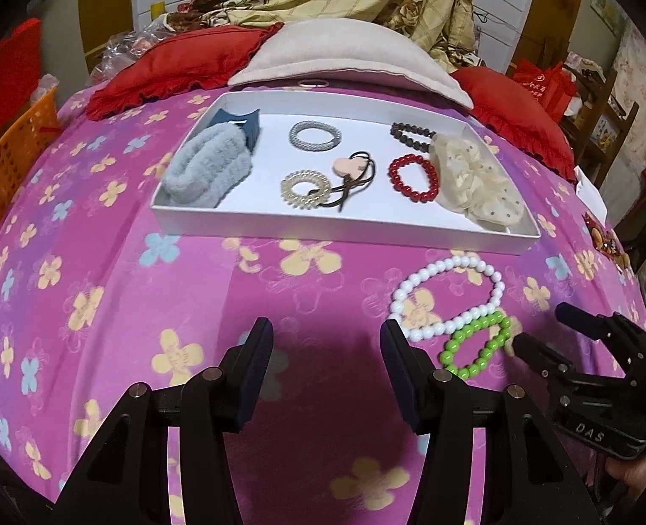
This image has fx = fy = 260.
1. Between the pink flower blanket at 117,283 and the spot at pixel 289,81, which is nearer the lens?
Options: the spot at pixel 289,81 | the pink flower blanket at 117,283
the pink flower blanket at 117,283
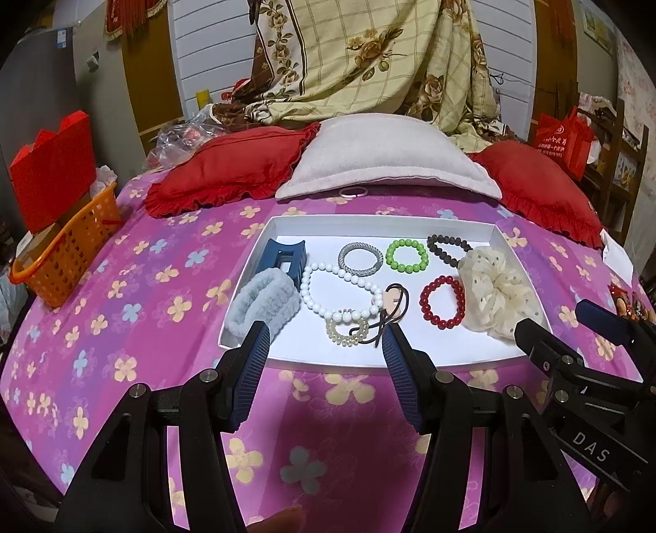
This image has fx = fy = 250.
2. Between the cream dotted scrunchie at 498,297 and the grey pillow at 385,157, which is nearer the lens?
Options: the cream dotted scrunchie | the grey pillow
the cream dotted scrunchie
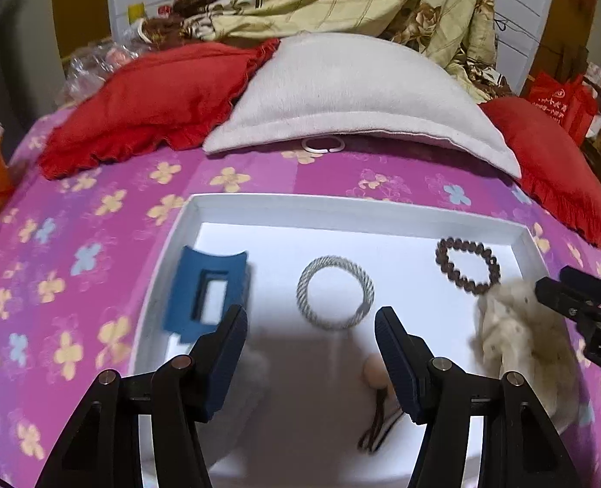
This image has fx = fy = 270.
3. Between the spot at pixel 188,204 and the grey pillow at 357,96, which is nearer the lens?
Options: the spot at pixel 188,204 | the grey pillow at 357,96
the spot at pixel 188,204
